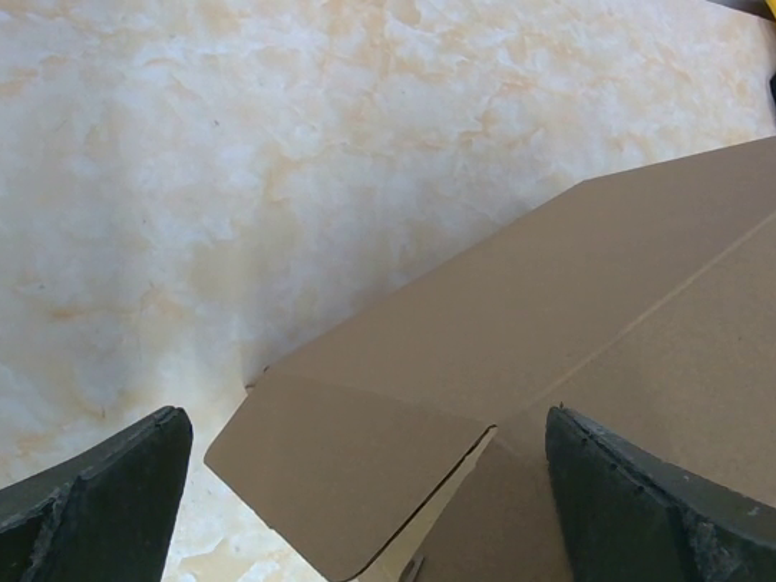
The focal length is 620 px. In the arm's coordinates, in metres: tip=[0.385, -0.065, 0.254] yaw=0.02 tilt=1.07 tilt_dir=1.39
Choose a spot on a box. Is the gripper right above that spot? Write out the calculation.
Box: pixel (712, 301)
Going straight down, the gripper lands at: (223, 438)
Gap right in the picture ≈ 0.106 m
Gap up in the picture ≈ 0.038 m
Picture right, in the arm's axes = (cos(yaw), sin(yaw)) = (cos(0.02), sin(0.02)) = (1.000, 0.020)
Picture up, in the arm's axes = (-sin(yaw), cos(yaw)) = (-0.020, 1.000)
Move = gap right × picture right + gap up × picture up = 0.106 × (1.000, 0.020) + 0.038 × (-0.020, 1.000) = (0.105, 0.040) m
New position = tip + move = (0.385, -0.065) + (0.105, 0.040) = (0.490, -0.025) m
Length of the move = √(0.105² + 0.040²) = 0.112 m
Lined up (within 0.02 m)? 0.112 ≥ 0.02, so no
